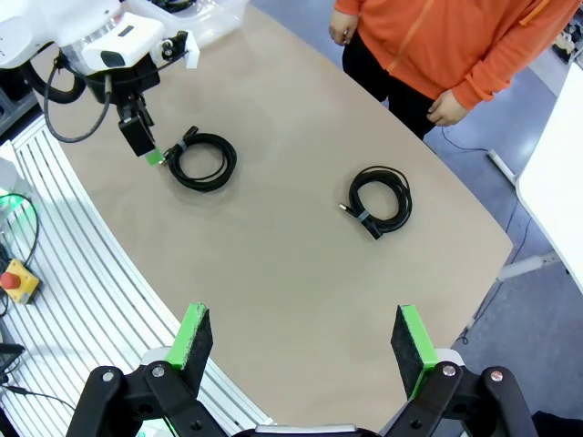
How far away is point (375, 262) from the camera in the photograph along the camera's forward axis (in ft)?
1.875

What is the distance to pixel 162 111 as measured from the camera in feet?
2.006

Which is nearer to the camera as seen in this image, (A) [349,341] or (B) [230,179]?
(A) [349,341]

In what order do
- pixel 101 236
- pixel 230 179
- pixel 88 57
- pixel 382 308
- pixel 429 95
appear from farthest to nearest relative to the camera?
pixel 429 95, pixel 101 236, pixel 230 179, pixel 382 308, pixel 88 57

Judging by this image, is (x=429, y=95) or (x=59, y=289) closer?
(x=59, y=289)

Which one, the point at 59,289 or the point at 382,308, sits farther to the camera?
the point at 59,289

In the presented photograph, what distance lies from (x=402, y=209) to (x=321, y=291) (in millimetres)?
215

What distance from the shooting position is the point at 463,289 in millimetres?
578

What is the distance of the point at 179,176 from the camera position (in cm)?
54.6

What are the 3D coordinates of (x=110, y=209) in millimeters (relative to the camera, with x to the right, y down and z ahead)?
(-331, -27, 535)

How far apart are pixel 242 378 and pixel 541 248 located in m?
2.072

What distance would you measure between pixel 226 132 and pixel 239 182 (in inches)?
4.40

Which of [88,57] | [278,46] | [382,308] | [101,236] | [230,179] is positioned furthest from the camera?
[278,46]

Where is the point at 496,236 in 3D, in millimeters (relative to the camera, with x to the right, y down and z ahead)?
(445, 25, 627)

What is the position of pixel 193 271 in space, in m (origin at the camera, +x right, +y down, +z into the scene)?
(-0.164, 0.077, 0.524)

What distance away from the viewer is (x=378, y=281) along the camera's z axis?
56.1 cm

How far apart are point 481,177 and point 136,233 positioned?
75.74 inches

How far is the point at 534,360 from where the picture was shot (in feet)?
4.766

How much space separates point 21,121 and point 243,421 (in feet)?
6.761

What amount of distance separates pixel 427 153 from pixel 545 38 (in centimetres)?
39.2

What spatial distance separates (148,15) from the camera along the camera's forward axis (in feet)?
2.025

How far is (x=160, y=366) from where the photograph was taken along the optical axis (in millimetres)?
94

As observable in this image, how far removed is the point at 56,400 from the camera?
1.718 feet
